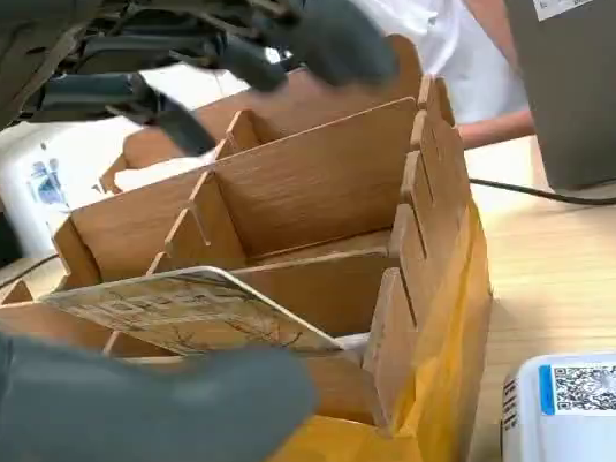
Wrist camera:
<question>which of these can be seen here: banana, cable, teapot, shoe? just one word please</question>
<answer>cable</answer>
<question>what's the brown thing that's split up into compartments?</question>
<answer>a wooden divider box</answer>
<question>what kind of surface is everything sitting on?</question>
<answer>it's a light wood-look tabletop.</answer>
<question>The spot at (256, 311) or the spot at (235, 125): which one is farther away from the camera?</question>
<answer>the spot at (235, 125)</answer>
